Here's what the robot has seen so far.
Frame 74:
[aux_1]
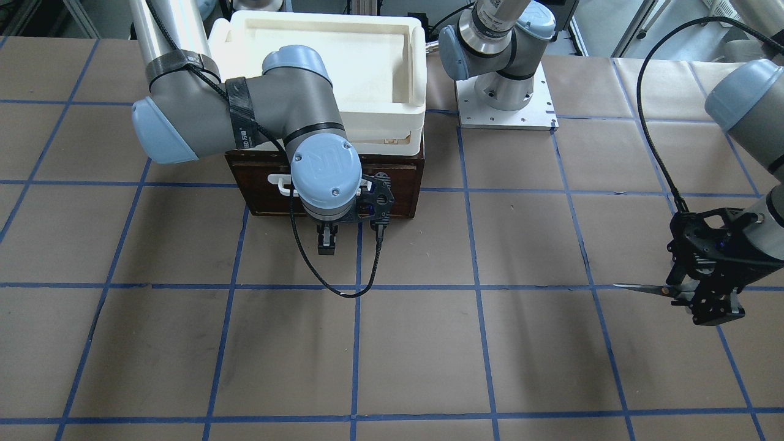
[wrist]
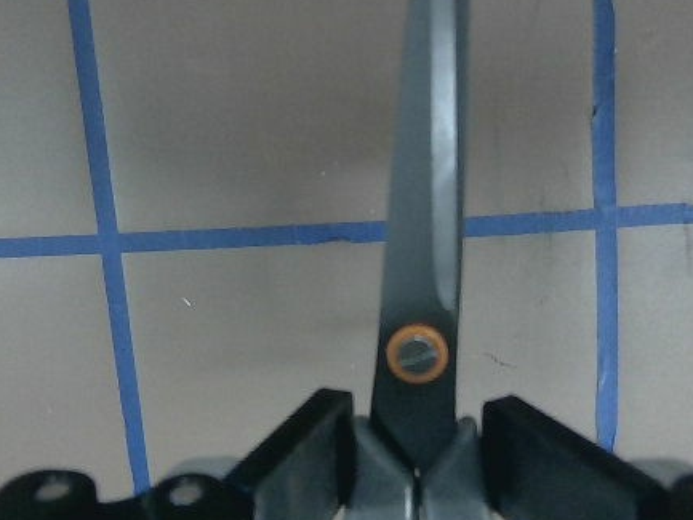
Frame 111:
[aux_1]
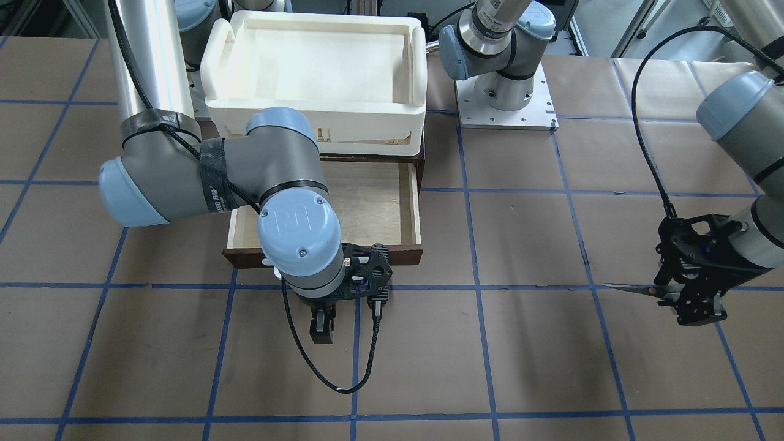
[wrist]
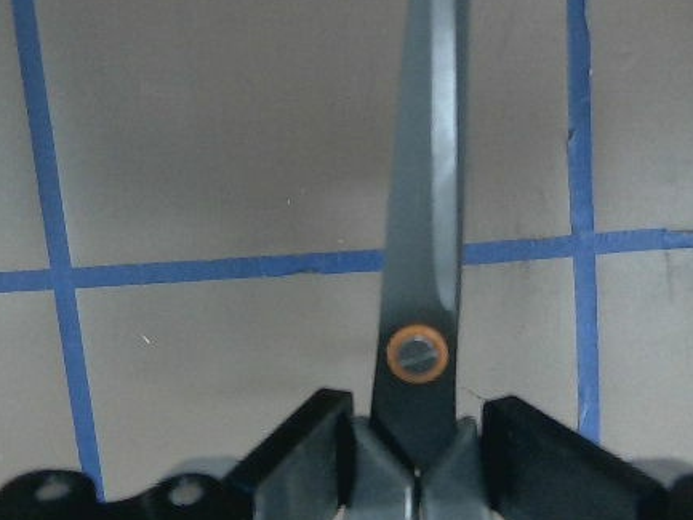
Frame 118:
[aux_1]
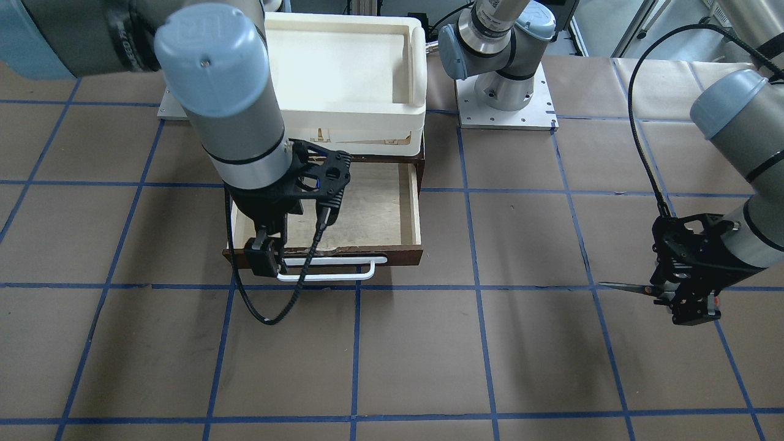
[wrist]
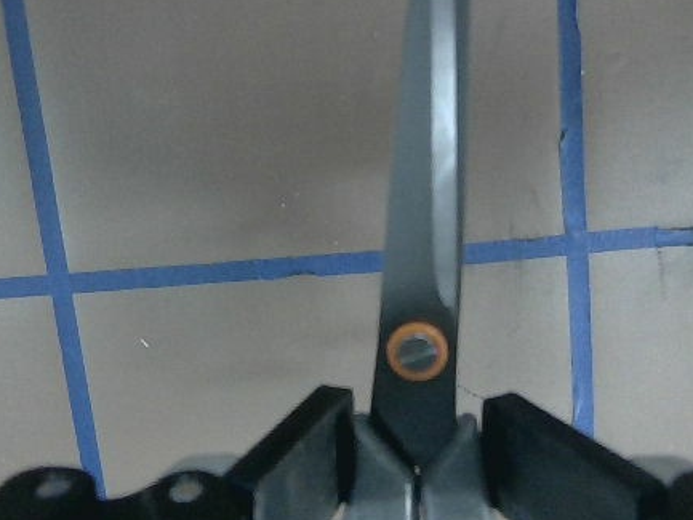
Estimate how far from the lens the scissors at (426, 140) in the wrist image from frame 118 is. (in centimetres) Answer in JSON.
{"answer_cm": 13.6}

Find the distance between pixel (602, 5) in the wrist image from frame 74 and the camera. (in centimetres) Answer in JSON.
{"answer_cm": 31.9}

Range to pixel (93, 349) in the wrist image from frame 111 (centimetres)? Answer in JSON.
{"answer_cm": 33.7}

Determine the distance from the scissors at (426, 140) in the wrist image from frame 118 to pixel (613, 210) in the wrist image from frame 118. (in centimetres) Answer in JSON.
{"answer_cm": 21.7}

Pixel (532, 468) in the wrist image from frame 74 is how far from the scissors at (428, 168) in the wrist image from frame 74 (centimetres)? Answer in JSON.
{"answer_cm": 5.6}

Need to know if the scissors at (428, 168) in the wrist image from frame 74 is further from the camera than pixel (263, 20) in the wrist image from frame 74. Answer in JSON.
{"answer": false}

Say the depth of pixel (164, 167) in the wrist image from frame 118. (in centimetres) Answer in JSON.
{"answer_cm": 32.5}

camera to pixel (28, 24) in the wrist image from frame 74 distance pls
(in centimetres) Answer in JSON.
{"answer_cm": 33.4}

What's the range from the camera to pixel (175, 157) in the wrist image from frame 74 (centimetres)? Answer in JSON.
{"answer_cm": 34.2}

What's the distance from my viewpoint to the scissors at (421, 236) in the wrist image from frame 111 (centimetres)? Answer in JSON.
{"answer_cm": 13.9}

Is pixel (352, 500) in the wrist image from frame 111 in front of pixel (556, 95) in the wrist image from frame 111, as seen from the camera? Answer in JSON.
{"answer": true}

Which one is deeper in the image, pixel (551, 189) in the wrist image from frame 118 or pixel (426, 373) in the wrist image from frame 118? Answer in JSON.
{"answer": "pixel (551, 189) in the wrist image from frame 118"}

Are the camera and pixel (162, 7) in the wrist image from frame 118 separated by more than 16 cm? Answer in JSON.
{"answer": true}

